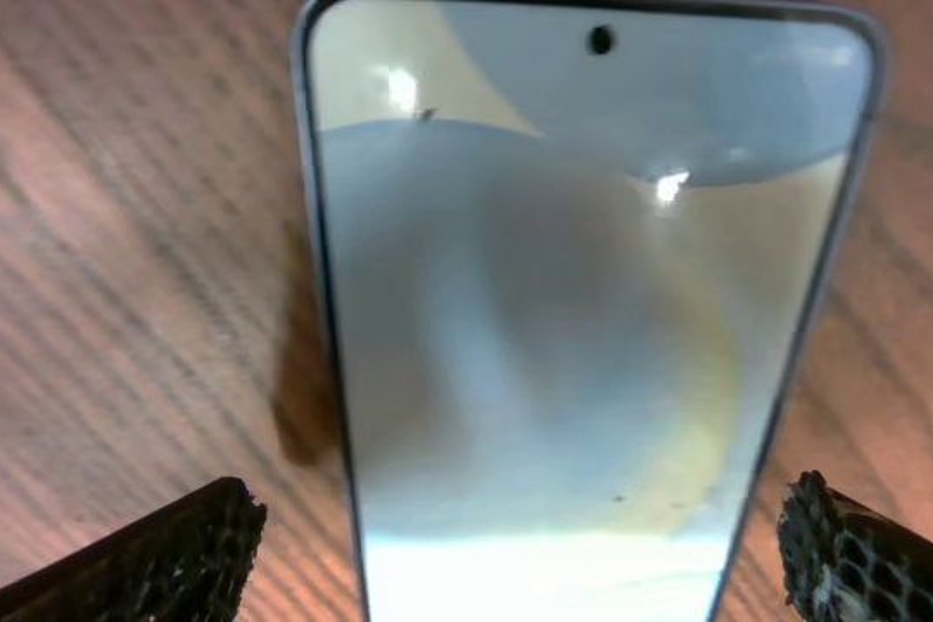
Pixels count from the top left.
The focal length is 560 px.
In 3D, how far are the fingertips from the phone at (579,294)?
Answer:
3.9 cm
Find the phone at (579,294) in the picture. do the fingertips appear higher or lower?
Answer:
lower
